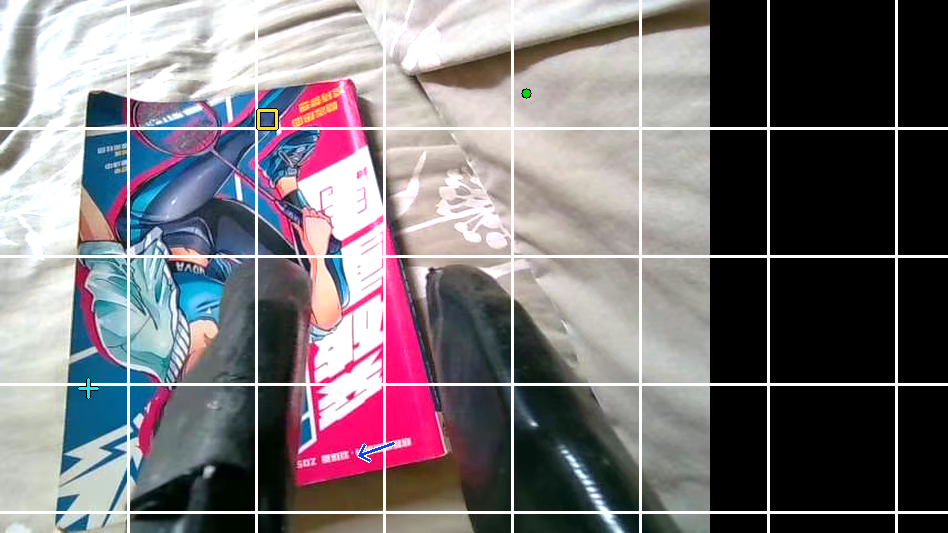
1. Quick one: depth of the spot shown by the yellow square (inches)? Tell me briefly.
The camera is 9.7 in from the spot shown by the yellow square.
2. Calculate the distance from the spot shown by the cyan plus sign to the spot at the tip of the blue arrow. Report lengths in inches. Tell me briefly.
Around 4.6 in.
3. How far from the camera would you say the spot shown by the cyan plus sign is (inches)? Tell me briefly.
It's 7.3 in away.
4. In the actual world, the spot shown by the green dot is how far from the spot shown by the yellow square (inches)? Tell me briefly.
Around 5.4 in, point to point.
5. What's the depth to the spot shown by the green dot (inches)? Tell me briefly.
6.7 in.
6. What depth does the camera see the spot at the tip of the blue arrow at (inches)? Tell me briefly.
Looks like 6.7 in.
